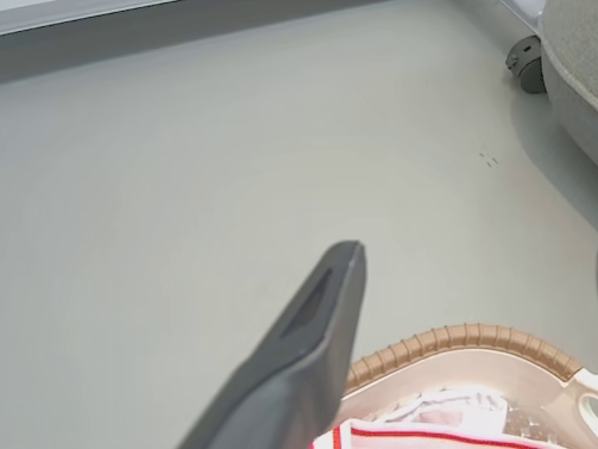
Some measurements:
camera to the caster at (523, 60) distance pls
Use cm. Depth: 57.5 cm.
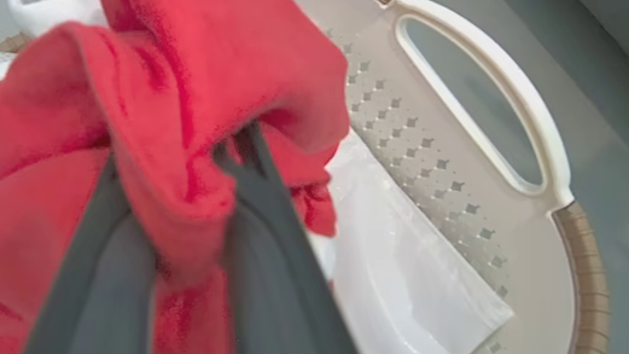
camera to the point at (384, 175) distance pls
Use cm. Depth: 35.7 cm.
